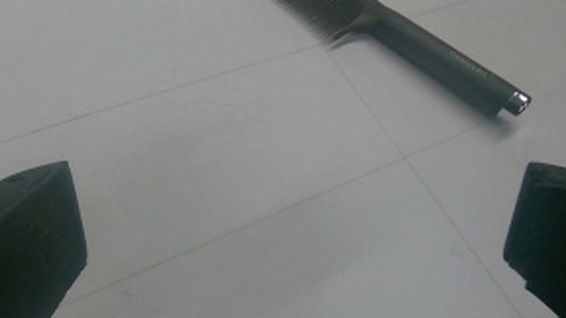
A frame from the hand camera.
<question>If a printed copy of the photo were rotated by 180 degrees twice, where would the handle be, right or left?
Options: left | right</question>
<answer>right</answer>
<question>Which side edge, left or right, could the handle reach only after the longer sideways trip?
Options: left | right</question>
<answer>left</answer>
<question>Suppose a haze effect is added that grows stronger toward the bottom of the picture; which of the handle or the comb looks hazier?
Options: the comb | the handle</question>
<answer>the handle</answer>
